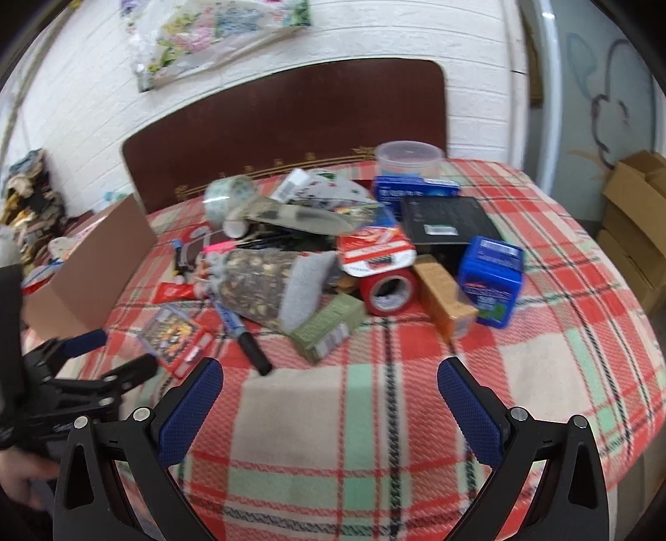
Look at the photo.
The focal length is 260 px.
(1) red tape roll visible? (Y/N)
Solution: Y
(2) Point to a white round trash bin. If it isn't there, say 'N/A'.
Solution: N/A
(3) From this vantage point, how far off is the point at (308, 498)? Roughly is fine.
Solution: 11 cm
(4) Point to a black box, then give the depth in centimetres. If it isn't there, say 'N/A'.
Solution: (448, 223), 24 cm
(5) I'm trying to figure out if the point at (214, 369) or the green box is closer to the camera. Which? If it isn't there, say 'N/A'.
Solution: the point at (214, 369)
